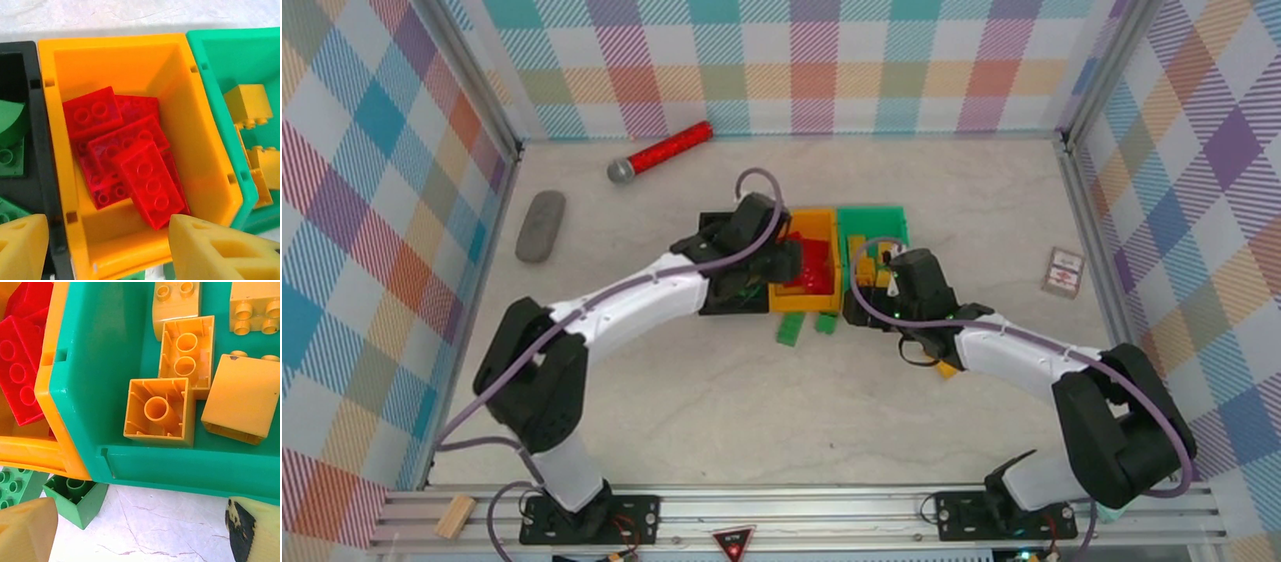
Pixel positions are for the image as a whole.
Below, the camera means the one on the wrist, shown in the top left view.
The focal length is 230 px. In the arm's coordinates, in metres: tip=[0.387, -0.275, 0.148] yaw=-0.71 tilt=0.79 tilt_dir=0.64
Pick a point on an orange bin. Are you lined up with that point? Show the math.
Orange bin: pixel (117, 43)
Where the gripper would land, going straight down: (79, 220)
Error right in the image ≈ 0.018 m
Error up in the image ≈ 0.128 m
Image right, in the arm's axes = (cos(yaw), sin(yaw)) = (cos(-0.71), sin(-0.71)) = (0.758, -0.652)
Image up, in the arm's axes = (-sin(yaw), cos(yaw)) = (0.652, 0.758)
Move = error right · image right + error up · image up = 0.018 · (0.758, -0.652) + 0.128 · (0.652, 0.758) = (0.097, 0.085) m
New position = tip + move = (0.387, -0.275) + (0.097, 0.085) = (0.484, -0.190) m
Length of the move = √(0.097² + 0.085²) = 0.129 m
Lined up (within 0.02 m)? 0.129 ≥ 0.02, so no
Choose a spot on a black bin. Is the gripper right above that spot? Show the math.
Black bin: pixel (37, 146)
Where the gripper would land, going straight down: (79, 220)
Error right in the image ≈ -0.034 m
Error up in the image ≈ 0.046 m
Image right, in the arm's axes = (cos(yaw), sin(yaw)) = (cos(-0.71), sin(-0.71)) = (0.758, -0.652)
Image up, in the arm's axes = (-sin(yaw), cos(yaw)) = (0.652, 0.758)
Move = error right · image right + error up · image up = -0.034 · (0.758, -0.652) + 0.046 · (0.652, 0.758) = (0.004, 0.057) m
New position = tip + move = (0.387, -0.275) + (0.004, 0.057) = (0.391, -0.218) m
Length of the move = √(0.004² + 0.057²) = 0.057 m
Lined up (within 0.02 m)? 0.057 ≥ 0.02, so no
